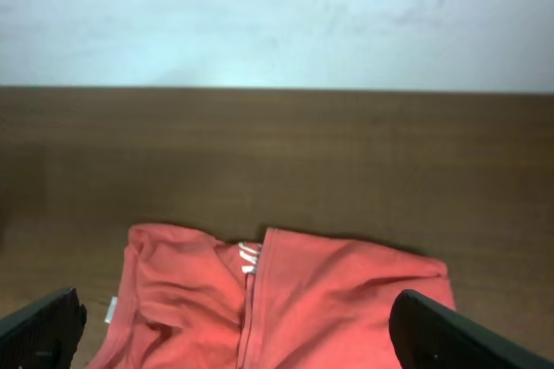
How far am I from the shirt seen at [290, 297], measured at the fingertips? [millimetres] Answer: 325 mm
